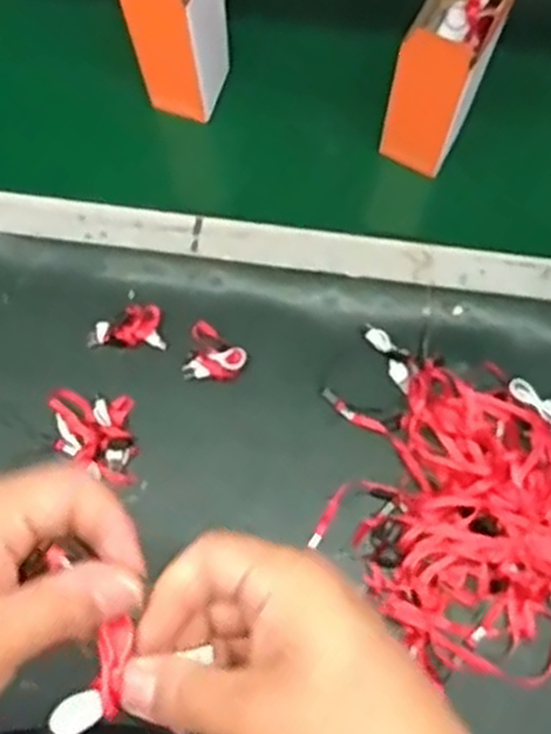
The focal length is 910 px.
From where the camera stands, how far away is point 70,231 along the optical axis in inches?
31.93

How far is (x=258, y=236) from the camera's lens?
0.81 meters

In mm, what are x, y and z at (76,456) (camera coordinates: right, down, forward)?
(-163, 73, 749)

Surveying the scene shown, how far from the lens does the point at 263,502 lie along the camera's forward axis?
2.450 feet

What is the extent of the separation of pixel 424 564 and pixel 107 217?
0.41 m

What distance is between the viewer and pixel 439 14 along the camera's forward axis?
0.67 metres

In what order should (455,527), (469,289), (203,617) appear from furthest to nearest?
(469,289), (455,527), (203,617)

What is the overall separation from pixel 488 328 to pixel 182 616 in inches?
19.29

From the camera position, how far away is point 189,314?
2.559ft

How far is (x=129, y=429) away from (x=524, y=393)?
331mm

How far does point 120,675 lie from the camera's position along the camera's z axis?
0.34m

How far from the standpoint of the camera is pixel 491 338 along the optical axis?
0.77 metres

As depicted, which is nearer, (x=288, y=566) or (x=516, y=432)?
(x=288, y=566)

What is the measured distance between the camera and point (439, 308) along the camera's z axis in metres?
0.78

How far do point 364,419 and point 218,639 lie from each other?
0.41 m

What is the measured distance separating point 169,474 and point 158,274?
174 mm

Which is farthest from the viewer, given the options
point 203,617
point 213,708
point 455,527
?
point 455,527

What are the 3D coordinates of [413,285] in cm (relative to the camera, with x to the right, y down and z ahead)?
(12.0, -7.2, 78.8)

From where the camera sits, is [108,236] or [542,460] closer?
[542,460]

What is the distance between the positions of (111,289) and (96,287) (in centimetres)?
1.4

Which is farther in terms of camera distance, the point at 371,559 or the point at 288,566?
the point at 371,559

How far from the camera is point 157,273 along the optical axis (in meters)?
0.79

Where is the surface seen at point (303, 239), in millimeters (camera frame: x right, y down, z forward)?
(24, -113, 798)
